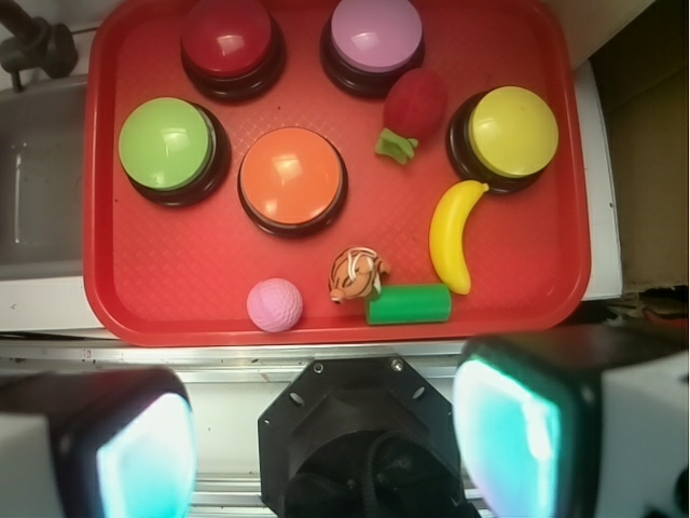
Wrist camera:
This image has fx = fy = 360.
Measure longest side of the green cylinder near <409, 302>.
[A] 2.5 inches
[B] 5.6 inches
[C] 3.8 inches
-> A
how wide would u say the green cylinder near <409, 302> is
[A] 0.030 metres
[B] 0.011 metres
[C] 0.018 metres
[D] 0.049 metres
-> A
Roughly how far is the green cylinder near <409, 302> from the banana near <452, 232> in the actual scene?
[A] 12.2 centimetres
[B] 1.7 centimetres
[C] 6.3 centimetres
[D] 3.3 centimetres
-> C
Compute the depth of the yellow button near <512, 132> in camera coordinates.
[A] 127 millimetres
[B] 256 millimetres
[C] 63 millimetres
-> B
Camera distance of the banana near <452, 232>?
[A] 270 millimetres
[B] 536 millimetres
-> A
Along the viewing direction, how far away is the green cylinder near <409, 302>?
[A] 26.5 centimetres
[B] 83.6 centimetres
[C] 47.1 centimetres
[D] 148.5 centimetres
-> A
